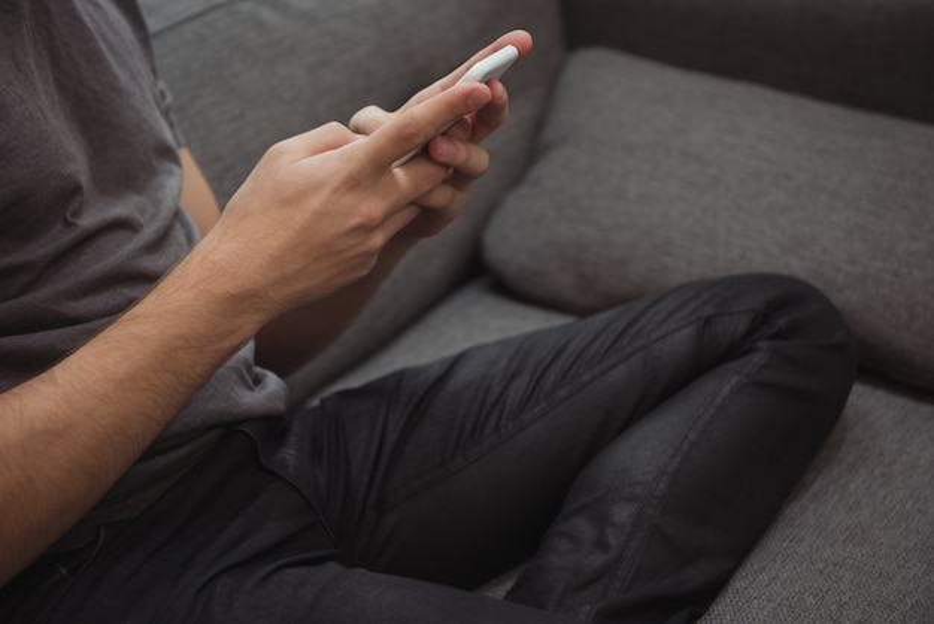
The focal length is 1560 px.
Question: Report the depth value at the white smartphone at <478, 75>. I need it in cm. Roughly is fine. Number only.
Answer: 113

